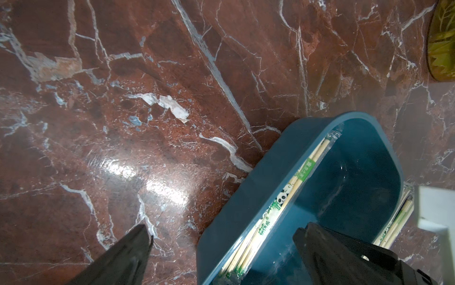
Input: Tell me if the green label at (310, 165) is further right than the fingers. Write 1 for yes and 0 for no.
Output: 1
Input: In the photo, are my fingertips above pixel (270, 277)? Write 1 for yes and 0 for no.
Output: 1.
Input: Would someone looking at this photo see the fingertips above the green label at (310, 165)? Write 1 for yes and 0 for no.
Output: 0.
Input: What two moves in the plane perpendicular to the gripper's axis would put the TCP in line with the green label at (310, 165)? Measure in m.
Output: Right: 0.103 metres; down: 0.025 metres.
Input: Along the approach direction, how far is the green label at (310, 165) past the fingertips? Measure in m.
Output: 0.100 metres.
